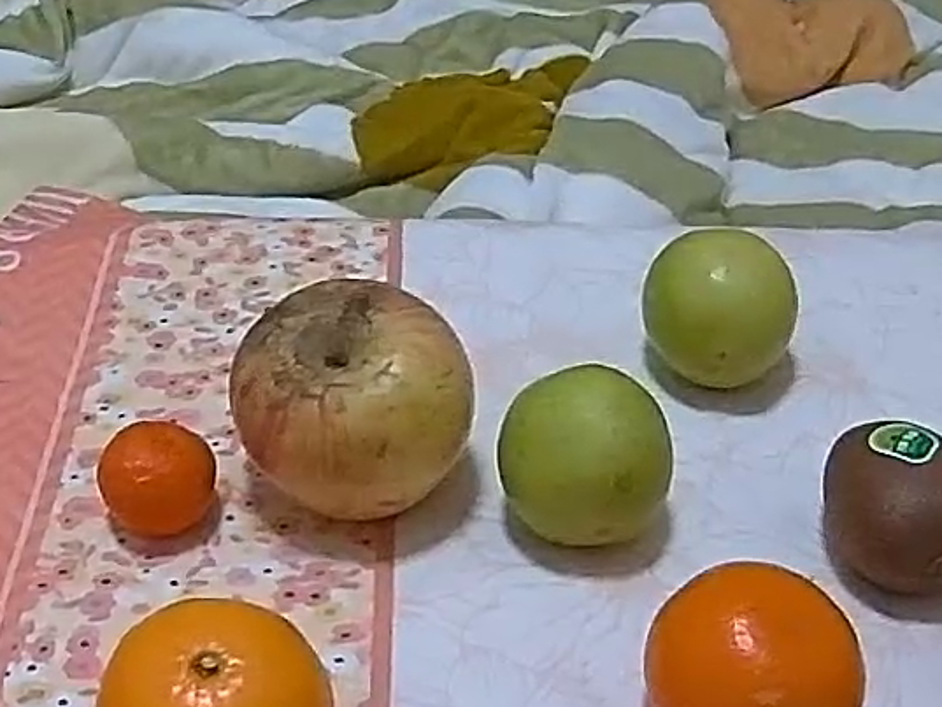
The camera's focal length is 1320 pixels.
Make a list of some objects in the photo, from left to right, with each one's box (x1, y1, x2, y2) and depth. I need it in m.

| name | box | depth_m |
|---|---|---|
| orange fruit | [96, 419, 218, 539] | 0.388 |
| green round fruit | [496, 365, 674, 547] | 0.368 |
| green round fruit | [642, 228, 798, 389] | 0.422 |

